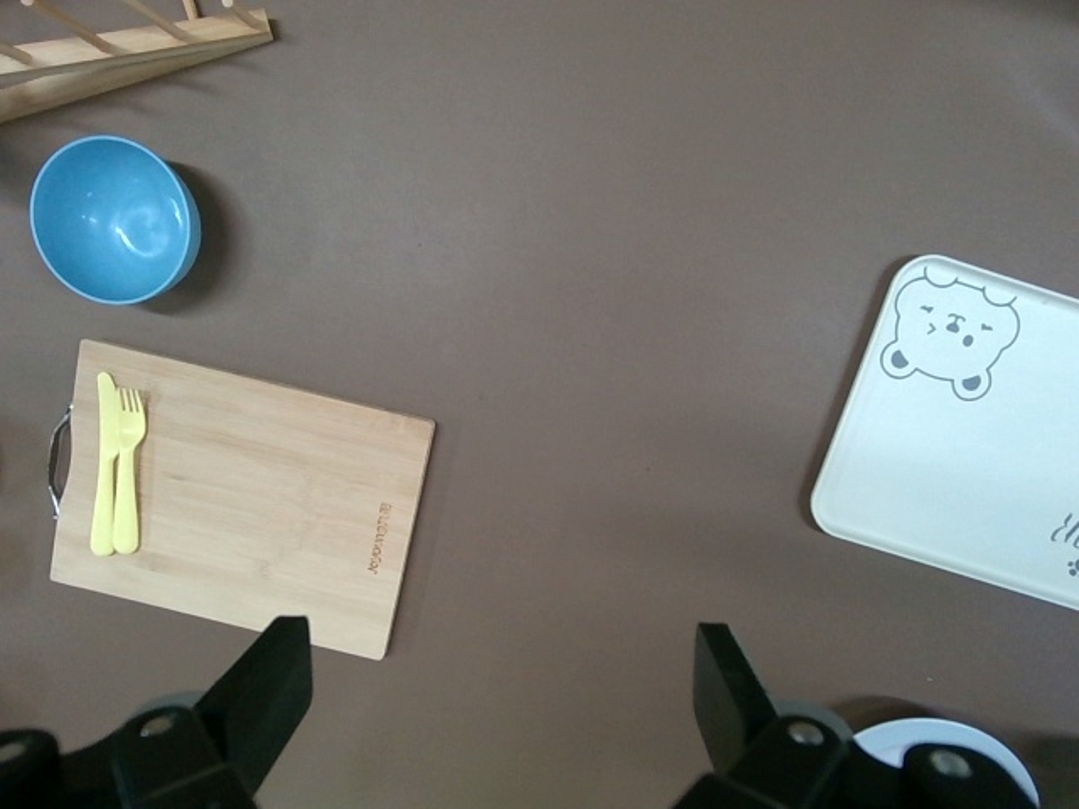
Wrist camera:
[INFO] 3D distance between the wooden cutting board at (279,492) and the cream bear-print tray at (950,467) (cm): 62.0
[INFO] the wooden cutting board at (279,492) width estimate (cm): 32.4
[INFO] the wooden cutting board at (279,492) depth from viewpoint (cm): 60.5
